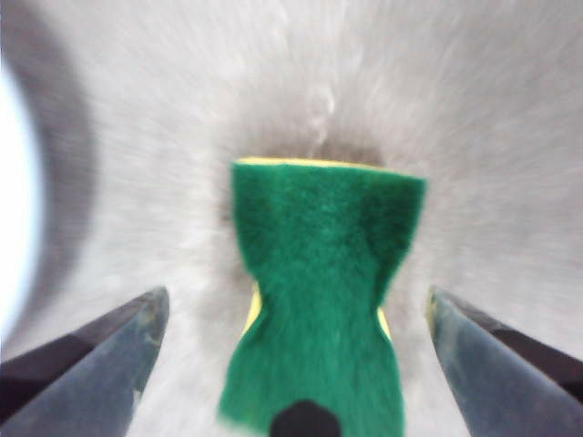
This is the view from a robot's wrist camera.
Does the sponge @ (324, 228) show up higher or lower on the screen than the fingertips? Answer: higher
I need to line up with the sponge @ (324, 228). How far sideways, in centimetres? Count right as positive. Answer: +0.9
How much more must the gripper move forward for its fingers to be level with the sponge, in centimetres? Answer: 1.2
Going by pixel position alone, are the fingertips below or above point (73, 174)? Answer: below
